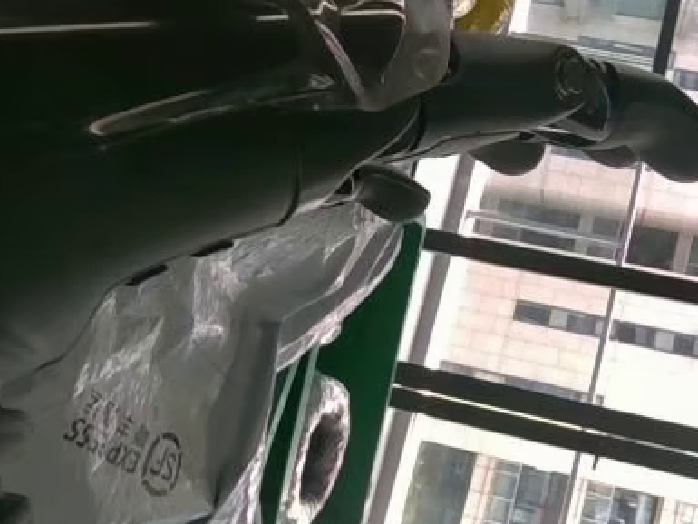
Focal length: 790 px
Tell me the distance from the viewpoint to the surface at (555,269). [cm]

From the viewpoint of this photo, the surface at (555,269) is 286.6 cm away.

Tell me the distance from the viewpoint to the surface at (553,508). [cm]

From the viewpoint of this photo, the surface at (553,508) is 263.2 cm away.

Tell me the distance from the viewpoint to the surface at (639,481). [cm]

From the viewpoint of this photo, the surface at (639,481) is 255.0 cm away.

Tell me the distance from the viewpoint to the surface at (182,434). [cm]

From the viewpoint of this photo, the surface at (182,434) is 37.2 cm away.

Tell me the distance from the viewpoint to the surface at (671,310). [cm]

From the viewpoint of this photo, the surface at (671,310) is 267.1 cm away.

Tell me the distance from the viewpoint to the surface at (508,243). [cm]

From the viewpoint of this photo, the surface at (508,243) is 294.9 cm away.

